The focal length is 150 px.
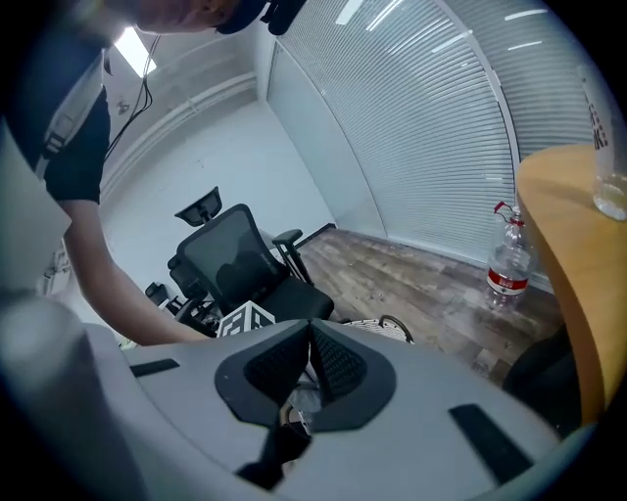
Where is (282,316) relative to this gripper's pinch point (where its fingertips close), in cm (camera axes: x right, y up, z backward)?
(-13.2, -25.3, -51.3)

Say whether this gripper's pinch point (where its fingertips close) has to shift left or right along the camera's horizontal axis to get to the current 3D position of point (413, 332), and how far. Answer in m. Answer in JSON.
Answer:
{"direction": "right", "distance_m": 0.554}

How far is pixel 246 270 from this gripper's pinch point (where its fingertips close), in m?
0.84

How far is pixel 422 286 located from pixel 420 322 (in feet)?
0.89

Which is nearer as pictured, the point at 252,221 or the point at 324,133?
the point at 252,221

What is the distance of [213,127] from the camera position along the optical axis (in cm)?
168.7

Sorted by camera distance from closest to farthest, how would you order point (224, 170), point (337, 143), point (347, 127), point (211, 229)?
point (211, 229) < point (347, 127) < point (337, 143) < point (224, 170)

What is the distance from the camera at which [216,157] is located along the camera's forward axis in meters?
1.84

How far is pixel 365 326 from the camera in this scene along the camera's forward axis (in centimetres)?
46.3

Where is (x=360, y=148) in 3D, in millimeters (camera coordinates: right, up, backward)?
(388, 841, -1081)

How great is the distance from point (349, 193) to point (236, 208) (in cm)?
125.1

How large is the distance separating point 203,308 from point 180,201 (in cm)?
175.8

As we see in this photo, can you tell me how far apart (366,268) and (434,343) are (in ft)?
2.71

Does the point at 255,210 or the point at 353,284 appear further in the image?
the point at 255,210

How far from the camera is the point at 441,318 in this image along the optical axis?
619 mm

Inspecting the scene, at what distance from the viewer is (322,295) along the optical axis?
0.61 metres

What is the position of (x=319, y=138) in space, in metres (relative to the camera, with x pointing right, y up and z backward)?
(0.066, 1.222, -1.431)

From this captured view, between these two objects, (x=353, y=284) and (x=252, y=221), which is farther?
(x=353, y=284)

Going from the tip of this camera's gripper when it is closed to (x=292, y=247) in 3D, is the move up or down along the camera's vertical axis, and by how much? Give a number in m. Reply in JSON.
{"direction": "up", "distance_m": 0.057}

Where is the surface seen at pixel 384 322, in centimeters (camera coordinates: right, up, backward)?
(22.5, -23.8, -41.7)

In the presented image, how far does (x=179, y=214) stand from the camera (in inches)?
30.01

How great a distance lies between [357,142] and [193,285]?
278.1 cm

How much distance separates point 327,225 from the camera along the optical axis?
2618 mm

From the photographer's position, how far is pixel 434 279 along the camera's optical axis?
0.83m

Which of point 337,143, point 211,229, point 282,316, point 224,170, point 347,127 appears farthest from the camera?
point 224,170

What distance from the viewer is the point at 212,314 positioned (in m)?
1.93

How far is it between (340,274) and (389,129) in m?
1.26
